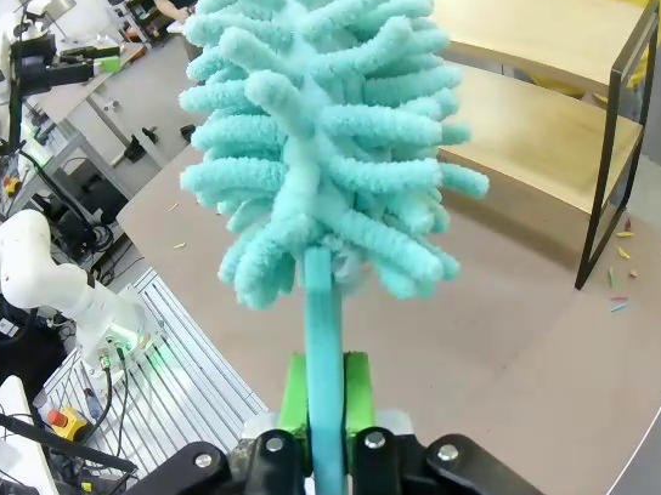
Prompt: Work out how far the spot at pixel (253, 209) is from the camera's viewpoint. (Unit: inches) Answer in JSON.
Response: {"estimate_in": 4.3}

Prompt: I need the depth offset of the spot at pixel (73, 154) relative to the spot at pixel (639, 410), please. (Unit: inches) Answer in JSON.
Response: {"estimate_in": 63.0}

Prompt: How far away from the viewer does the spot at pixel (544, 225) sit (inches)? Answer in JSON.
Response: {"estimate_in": 25.1}

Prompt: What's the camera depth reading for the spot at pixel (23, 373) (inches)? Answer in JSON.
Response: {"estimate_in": 77.3}

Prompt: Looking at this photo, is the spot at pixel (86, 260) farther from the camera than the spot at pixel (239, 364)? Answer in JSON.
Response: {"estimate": true}

